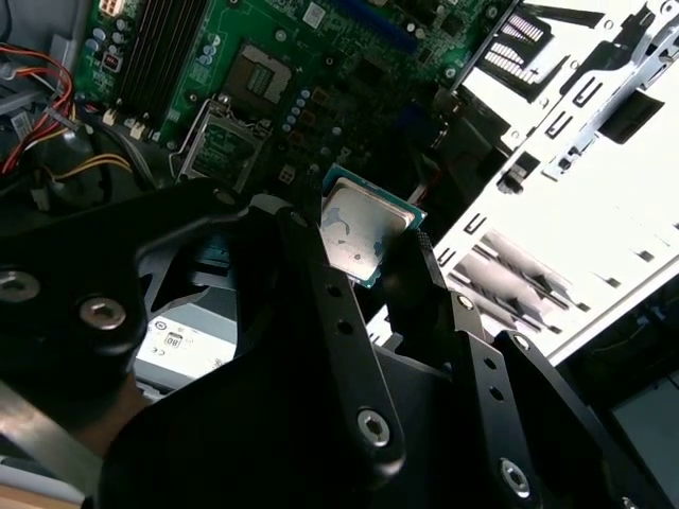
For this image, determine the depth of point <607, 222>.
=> Around 39.9 cm
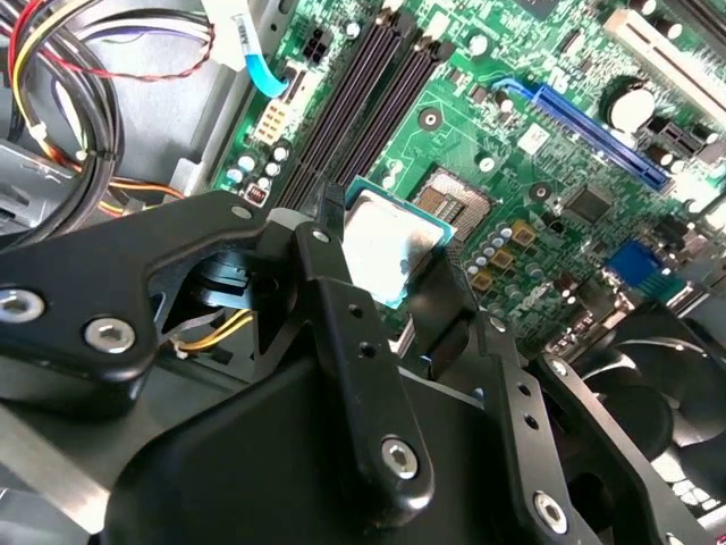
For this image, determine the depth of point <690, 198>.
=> Around 24.7 cm
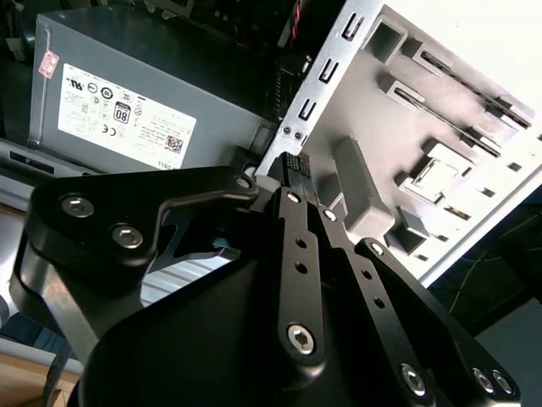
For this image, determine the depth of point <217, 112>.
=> Around 19.7 cm
